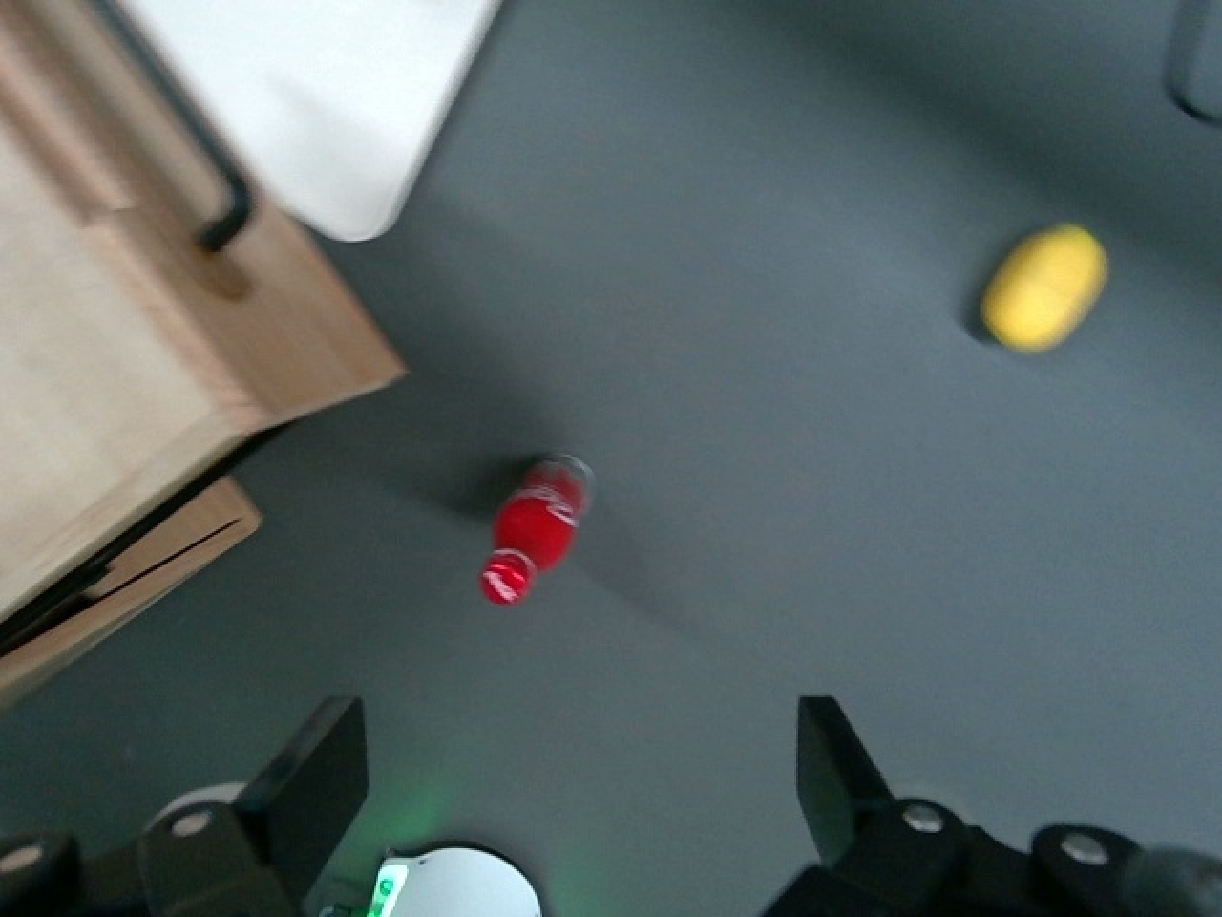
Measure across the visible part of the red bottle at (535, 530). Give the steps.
Real size ≈ 5.2 cm
Endpoints: (499, 512), (569, 547)
Size in the image = √((569 - 499)² + (547 - 512)²) = 78 px
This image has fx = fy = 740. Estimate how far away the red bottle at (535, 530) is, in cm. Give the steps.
Distance from the camera = focal length × real size / size in the image = 740 × 5.2 / 78 = 49.3 cm
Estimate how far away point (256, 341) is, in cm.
30.7
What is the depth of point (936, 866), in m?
0.086
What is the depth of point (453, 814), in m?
0.714
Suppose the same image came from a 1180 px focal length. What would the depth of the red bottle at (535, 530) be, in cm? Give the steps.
Distance from the camera = focal length × real size / size in the image = 1180 × 5.2 / 78 = 78.7 cm
